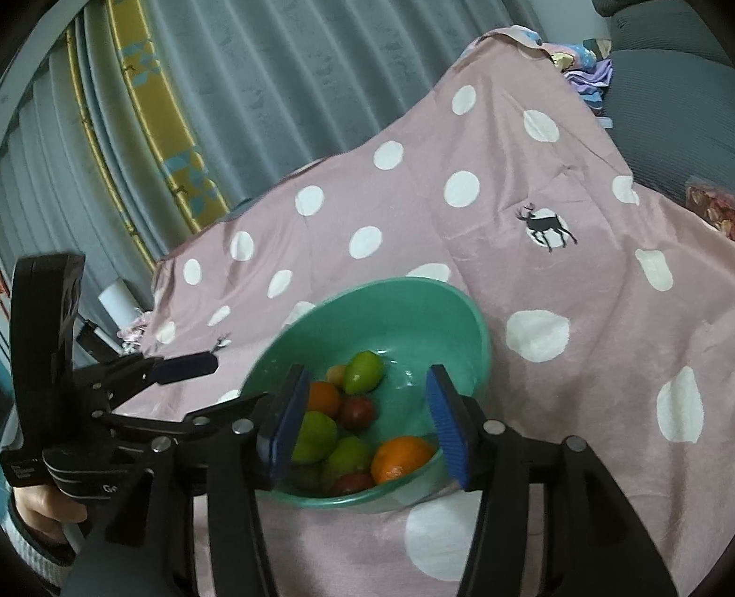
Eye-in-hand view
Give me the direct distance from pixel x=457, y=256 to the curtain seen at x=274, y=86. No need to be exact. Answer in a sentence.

The straight-line distance between pixel x=457, y=256 and the curtain seen at x=274, y=86 is 91 cm.

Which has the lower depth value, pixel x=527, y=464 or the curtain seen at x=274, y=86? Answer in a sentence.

In the comparison between pixel x=527, y=464 and the curtain seen at x=274, y=86, the closer to the camera is pixel x=527, y=464.

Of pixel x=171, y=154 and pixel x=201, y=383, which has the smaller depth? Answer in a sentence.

Comparing pixel x=171, y=154 and pixel x=201, y=383, the smaller distance from the camera belongs to pixel x=201, y=383.

